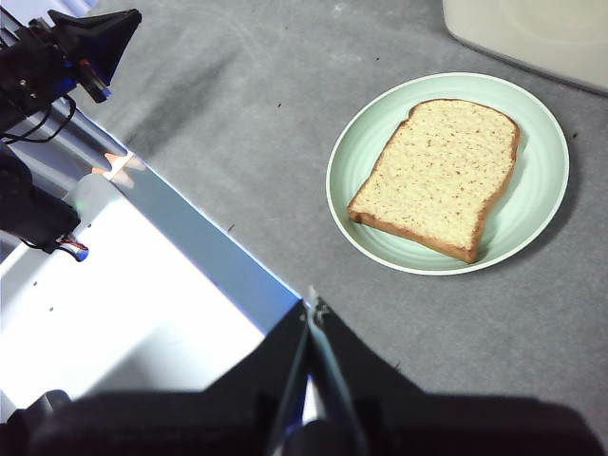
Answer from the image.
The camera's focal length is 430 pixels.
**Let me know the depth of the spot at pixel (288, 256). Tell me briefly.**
Roughly 41 cm.

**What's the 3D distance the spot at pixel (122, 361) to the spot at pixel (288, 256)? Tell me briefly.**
Straight line: 20 cm.

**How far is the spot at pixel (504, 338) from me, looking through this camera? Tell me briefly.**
Estimated at 32 cm.

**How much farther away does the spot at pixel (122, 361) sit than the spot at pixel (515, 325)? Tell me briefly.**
The gap is 10 cm.

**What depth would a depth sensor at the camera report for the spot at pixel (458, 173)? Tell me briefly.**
Around 36 cm.

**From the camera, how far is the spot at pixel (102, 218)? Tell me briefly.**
I'd estimate 51 cm.

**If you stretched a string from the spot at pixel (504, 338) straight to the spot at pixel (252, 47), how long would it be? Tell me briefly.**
Just about 45 cm.

